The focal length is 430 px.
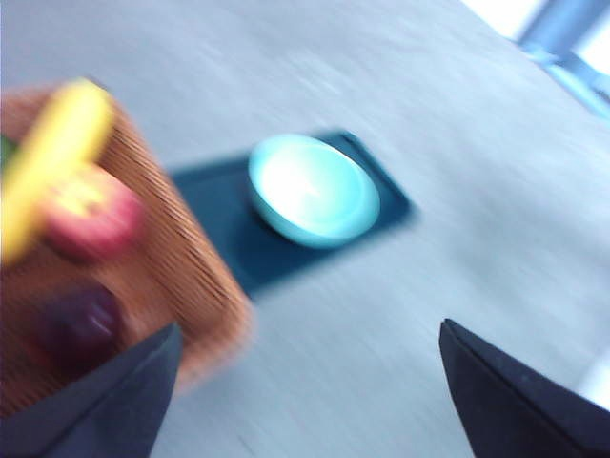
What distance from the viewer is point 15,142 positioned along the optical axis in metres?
0.381

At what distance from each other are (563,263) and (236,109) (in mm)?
470

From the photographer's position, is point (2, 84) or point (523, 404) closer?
point (523, 404)

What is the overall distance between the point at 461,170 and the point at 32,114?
518 millimetres

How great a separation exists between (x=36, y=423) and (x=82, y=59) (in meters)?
0.539

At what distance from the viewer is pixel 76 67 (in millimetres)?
498

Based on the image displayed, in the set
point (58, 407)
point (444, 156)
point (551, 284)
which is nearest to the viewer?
point (58, 407)

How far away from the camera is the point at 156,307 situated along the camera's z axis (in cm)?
35.5

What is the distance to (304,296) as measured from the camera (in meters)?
0.417

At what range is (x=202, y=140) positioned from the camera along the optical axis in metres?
0.495

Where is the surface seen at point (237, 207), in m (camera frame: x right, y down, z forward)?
(-0.078, -0.023, 0.452)

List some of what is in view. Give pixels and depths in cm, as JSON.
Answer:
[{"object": "plum", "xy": [81, 325], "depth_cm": 27.2}]

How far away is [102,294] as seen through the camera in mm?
286

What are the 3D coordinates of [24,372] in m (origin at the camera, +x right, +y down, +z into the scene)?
(-0.199, 0.099, 0.299)

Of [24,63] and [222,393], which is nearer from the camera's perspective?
[222,393]

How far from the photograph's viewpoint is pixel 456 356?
0.357ft

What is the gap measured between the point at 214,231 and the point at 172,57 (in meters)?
0.276

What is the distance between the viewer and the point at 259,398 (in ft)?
1.143
